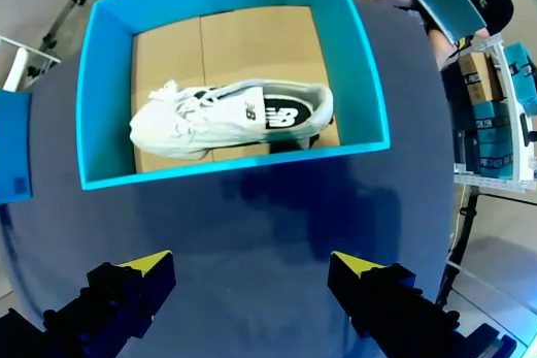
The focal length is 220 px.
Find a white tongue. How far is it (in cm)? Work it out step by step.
Position in the image: (241, 107)
Edges: (214, 107), (264, 107)
Size in pixels = 264 − 214 = 50 px
Actual size ≈ 5.9 cm
Depth = focal length × actual size ÷ size in pixels = 220 × 5.9 ÷ 50 = 26.0 cm
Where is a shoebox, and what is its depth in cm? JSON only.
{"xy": [365, 134], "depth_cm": 24.9}
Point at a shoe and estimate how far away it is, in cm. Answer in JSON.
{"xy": [187, 123], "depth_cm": 24.7}
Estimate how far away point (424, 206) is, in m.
0.348
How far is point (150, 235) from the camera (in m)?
0.361
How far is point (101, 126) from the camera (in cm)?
25.3
